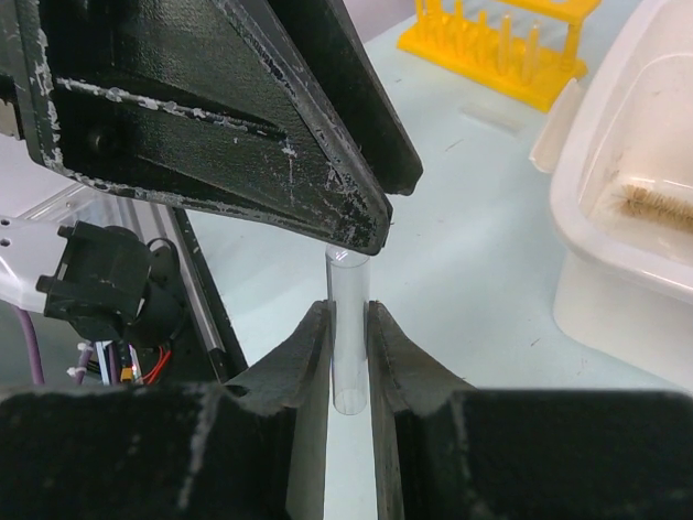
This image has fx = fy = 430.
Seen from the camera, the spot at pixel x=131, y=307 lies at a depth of 0.36 meters.
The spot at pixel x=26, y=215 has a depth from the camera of 0.62 meters.
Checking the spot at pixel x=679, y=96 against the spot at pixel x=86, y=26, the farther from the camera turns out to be the spot at pixel x=679, y=96.
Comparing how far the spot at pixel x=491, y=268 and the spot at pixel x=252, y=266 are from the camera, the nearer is the spot at pixel x=491, y=268.
